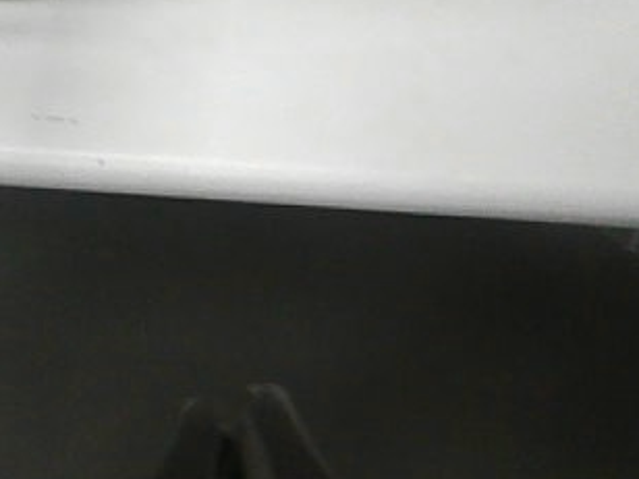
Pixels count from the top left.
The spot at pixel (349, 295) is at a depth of 1211 millimeters.
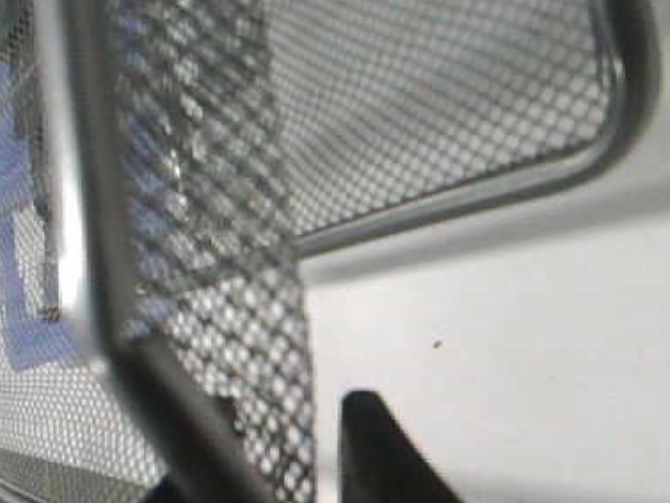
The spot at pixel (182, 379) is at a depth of 67 millimeters.
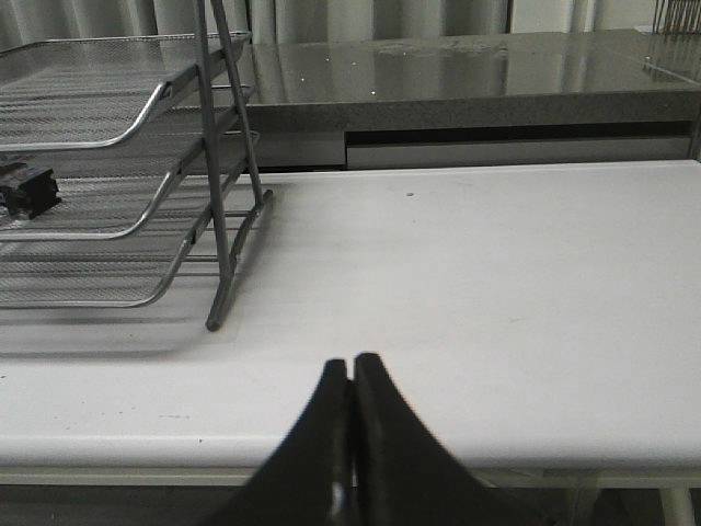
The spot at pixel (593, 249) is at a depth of 528 millimeters.
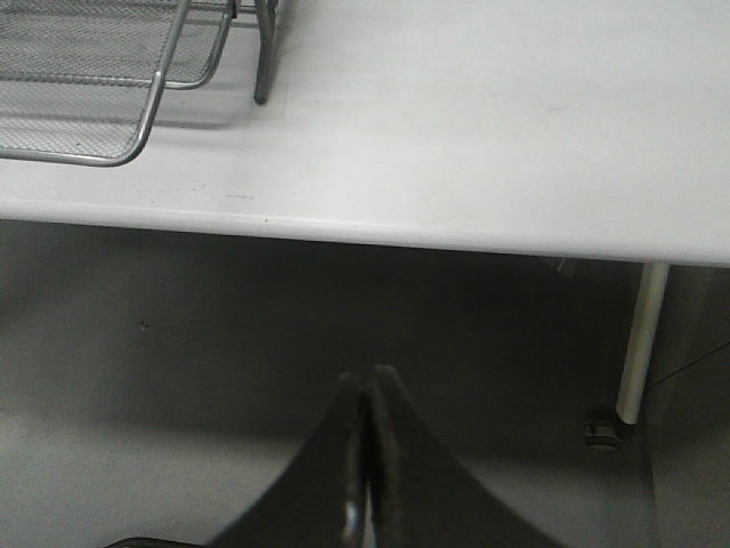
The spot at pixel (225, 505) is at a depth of 1032 millimeters.
